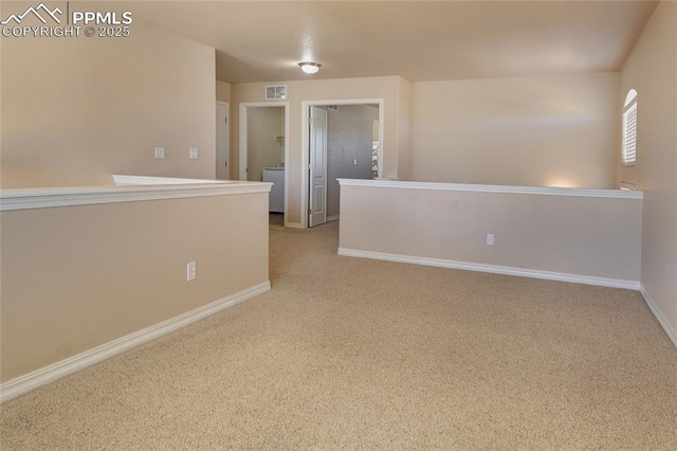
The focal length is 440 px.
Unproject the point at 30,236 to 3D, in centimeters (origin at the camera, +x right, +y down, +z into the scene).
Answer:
(-147, 5, 210)

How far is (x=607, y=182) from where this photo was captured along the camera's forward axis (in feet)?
19.8

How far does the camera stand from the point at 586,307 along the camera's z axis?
11.7 ft

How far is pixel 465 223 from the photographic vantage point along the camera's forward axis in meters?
4.82

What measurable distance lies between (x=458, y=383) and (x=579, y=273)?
275cm

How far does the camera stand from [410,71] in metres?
6.19

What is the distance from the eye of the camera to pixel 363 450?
66.9 inches

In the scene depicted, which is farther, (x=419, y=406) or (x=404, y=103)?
(x=404, y=103)

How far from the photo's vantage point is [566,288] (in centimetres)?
412

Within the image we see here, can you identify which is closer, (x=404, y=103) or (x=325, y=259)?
(x=325, y=259)

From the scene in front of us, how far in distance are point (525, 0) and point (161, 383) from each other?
3.79 m

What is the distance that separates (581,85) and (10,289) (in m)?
6.67

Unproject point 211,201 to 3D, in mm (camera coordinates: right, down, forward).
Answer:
(-917, -171, 3184)

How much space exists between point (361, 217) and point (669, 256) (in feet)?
10.1

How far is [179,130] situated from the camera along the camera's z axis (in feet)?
15.8

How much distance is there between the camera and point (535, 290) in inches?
159

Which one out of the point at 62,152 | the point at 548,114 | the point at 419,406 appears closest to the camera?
the point at 419,406

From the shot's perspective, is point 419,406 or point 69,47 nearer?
point 419,406

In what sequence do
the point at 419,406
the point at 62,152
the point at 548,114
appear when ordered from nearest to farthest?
1. the point at 419,406
2. the point at 62,152
3. the point at 548,114

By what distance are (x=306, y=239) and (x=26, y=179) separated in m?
3.60

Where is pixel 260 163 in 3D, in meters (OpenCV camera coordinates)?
(-1.67, -1.33, 9.50)

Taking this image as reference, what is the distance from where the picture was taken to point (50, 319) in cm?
219

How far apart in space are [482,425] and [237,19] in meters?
3.91
